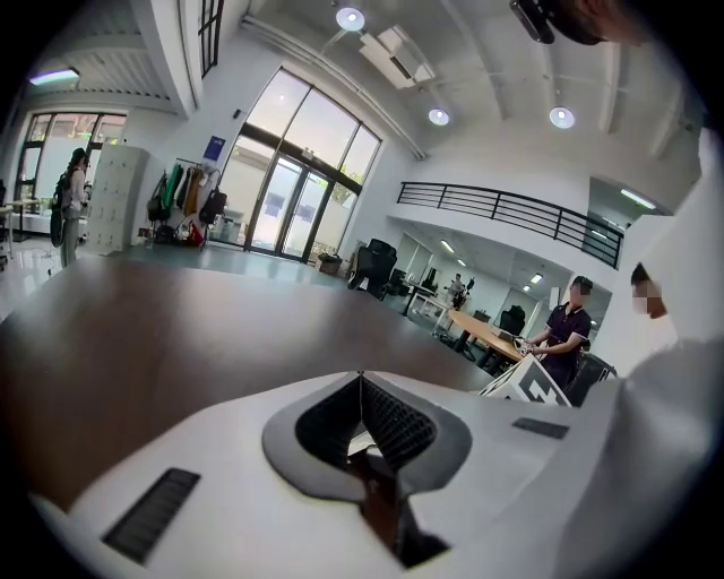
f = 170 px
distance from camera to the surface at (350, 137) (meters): 3.9
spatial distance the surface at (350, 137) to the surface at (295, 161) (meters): 1.8
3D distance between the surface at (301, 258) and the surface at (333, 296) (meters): 4.4
